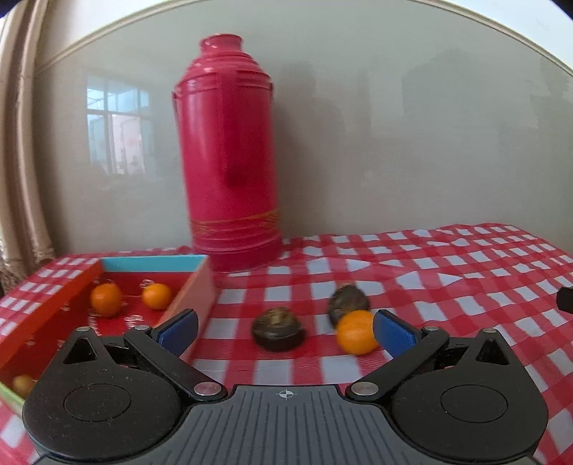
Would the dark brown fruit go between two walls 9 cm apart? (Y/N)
Y.
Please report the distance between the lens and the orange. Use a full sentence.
The orange sits 19.8 cm from the camera.
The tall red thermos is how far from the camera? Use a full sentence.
The camera sees the tall red thermos at a depth of 30.5 cm.
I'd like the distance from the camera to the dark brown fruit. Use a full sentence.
The distance between the lens and the dark brown fruit is 21.9 cm.
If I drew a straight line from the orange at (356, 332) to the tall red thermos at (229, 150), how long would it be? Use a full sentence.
The segment joining the orange and the tall red thermos has a length of 24.5 cm.
